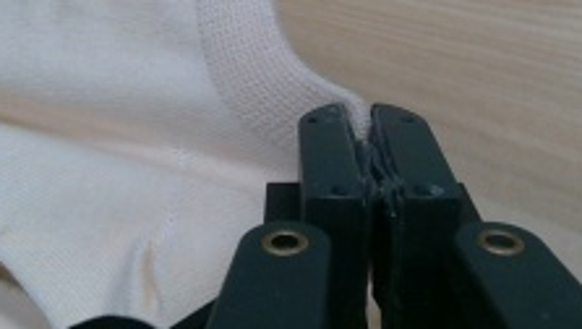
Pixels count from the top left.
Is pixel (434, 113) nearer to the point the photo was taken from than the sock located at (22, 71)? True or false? False.
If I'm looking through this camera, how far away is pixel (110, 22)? ~11.3 cm.
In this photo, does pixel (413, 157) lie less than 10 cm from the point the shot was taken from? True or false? True.
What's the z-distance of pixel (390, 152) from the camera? ~8.5 cm.
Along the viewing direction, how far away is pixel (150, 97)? ~10.0 cm.
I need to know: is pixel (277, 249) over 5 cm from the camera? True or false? True.
